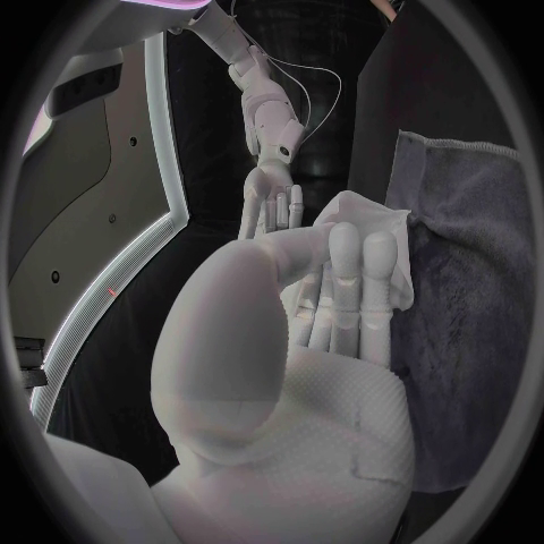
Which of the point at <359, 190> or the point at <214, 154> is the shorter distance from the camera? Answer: the point at <359, 190>
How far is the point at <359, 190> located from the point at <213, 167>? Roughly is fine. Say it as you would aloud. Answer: one hundred twenty-two centimetres
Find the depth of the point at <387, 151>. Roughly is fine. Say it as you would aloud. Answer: twenty centimetres
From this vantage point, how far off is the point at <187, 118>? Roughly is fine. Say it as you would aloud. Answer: one hundred centimetres
